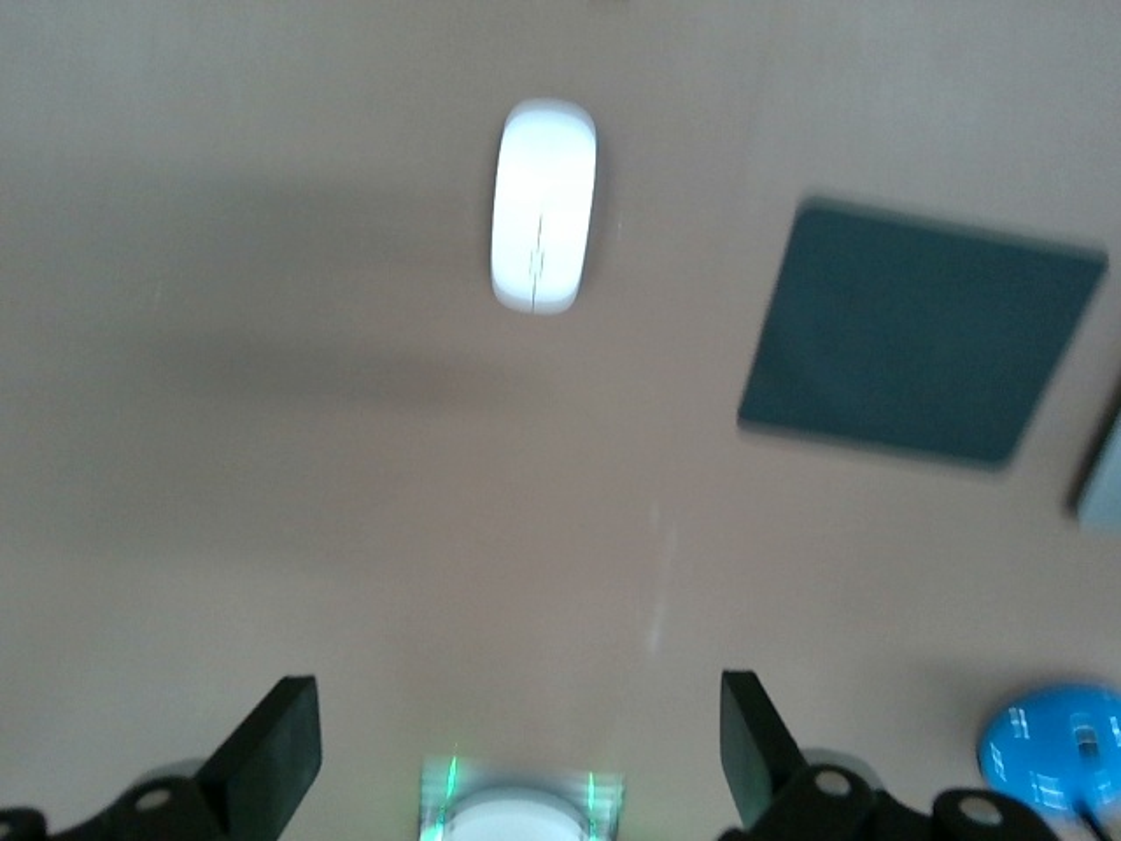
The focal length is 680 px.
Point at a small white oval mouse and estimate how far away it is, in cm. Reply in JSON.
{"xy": [547, 153], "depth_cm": 39.3}
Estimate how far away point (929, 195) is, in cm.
41.4
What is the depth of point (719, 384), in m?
0.468
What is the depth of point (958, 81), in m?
0.389
